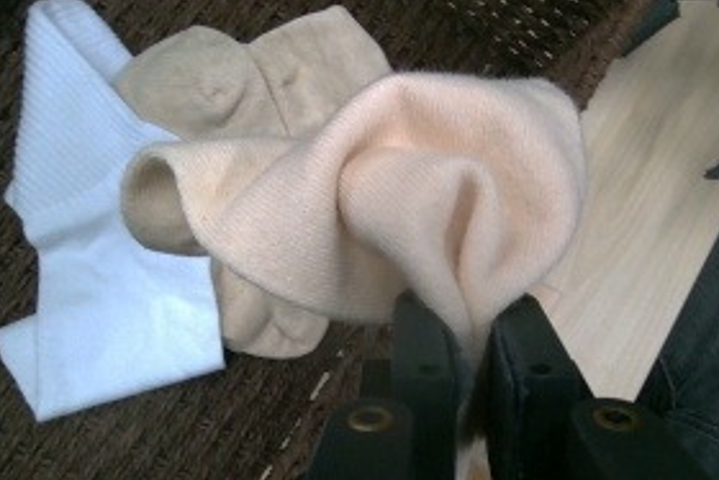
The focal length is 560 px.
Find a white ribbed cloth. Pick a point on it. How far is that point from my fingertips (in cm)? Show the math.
Where the fingertips would meet: pixel (459, 327), depth ≈ 11.2 cm
White ribbed cloth: pixel (119, 340), depth ≈ 25.5 cm
Forward = object depth - fingertip depth = 25.5 - 11.2 = 14.3 cm
Right of the fingertips ≈ -14.3 cm
Down from the fingertips ≈ 1.5 cm
Distance = √(forward² + right² + down²) = √(14.3² + (-14.3)² + 1.5²) = 20.3 cm
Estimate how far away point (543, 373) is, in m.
0.079
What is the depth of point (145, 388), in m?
0.257
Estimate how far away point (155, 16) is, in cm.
28.5
